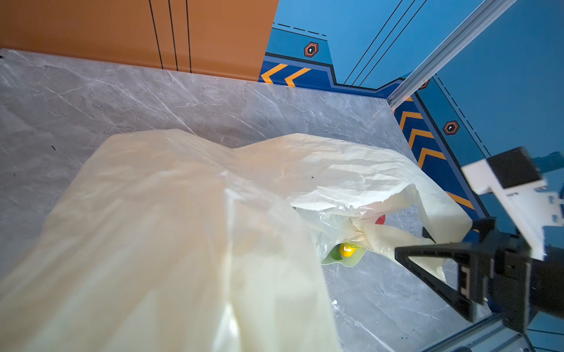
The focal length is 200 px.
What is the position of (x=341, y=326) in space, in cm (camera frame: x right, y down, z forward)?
(13.7, 29.4, 40.3)

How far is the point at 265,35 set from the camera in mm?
528

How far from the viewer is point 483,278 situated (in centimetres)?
17.1

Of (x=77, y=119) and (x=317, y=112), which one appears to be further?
(x=317, y=112)

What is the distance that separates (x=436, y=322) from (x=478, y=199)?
377 millimetres

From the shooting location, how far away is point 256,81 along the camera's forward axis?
2.135ft

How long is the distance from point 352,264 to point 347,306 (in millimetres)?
99

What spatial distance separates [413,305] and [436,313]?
68mm

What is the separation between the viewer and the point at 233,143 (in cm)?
50.1

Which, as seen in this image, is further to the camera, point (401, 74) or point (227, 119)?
point (401, 74)

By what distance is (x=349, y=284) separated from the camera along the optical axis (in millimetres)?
443

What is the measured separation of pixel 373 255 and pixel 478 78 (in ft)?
1.97

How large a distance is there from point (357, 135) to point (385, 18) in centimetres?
30.7

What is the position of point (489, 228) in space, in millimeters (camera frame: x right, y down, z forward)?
(259, 63, 238)

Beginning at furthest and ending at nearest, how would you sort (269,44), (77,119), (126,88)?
(269,44) > (126,88) > (77,119)

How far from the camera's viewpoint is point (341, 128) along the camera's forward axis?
2.137 feet

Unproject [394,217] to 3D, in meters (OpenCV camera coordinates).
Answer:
(0.341, 0.120, 0.564)

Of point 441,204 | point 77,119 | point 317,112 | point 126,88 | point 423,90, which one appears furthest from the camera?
point 423,90

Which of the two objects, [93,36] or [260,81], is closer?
[93,36]

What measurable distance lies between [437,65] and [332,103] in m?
0.38

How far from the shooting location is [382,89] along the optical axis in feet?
2.62

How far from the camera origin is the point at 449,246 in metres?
0.20

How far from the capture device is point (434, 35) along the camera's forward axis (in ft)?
2.04
